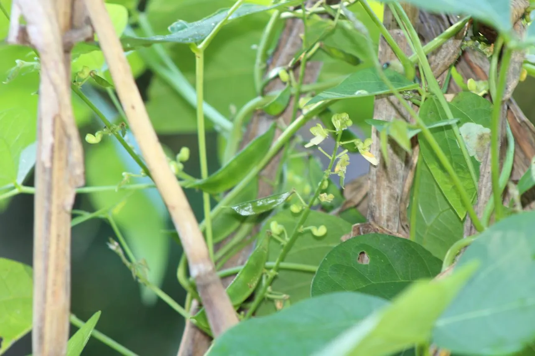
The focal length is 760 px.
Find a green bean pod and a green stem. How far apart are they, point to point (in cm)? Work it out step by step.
Green bean pod: at (241, 283), depth: about 33.7 cm
Green stem: at (202, 148), depth: about 35.1 cm
Gap in the image plane: about 6.3 cm
Depth gap = 35.1 - 33.7 = 1.4 cm
Distance = sqrt(gap in the image plane^2 + depth gap^2) = sqrt(6.3^2 + 1.4^2) = 6.5 cm
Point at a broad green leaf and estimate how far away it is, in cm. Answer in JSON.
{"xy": [130, 208], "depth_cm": 49.5}
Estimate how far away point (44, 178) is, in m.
0.232
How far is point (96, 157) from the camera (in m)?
0.514
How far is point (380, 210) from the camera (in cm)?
32.8
